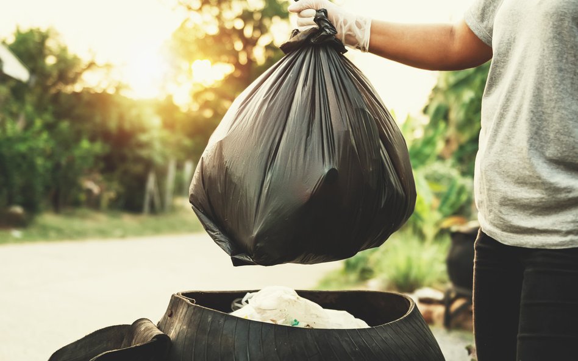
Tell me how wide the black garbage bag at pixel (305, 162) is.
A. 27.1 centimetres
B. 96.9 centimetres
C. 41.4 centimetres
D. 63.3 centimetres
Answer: C
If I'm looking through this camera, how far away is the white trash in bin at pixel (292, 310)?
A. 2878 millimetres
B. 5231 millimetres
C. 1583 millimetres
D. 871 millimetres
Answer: C
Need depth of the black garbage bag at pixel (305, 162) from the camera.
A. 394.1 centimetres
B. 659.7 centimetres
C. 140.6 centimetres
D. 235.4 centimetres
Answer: C
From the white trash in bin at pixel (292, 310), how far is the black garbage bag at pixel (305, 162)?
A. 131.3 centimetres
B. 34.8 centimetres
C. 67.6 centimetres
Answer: B
